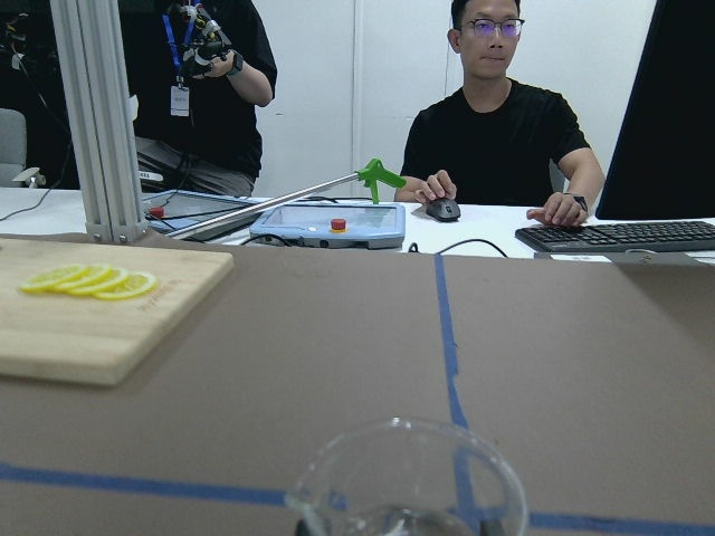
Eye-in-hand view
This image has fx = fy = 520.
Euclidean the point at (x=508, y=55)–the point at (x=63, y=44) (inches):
44.4
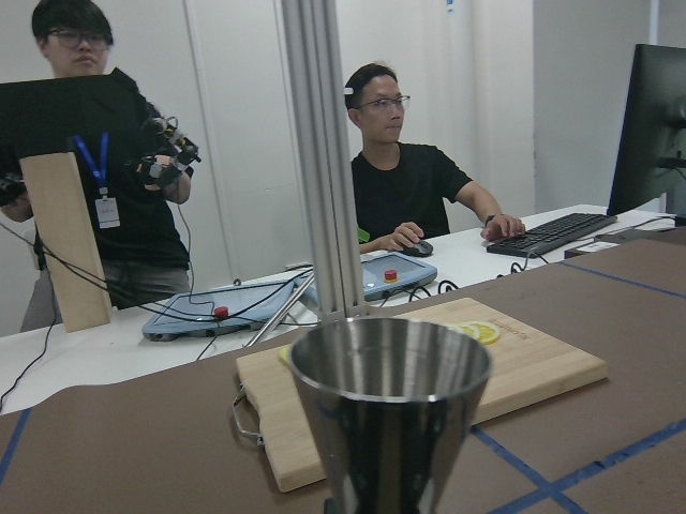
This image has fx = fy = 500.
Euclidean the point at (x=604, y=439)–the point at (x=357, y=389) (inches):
13.8
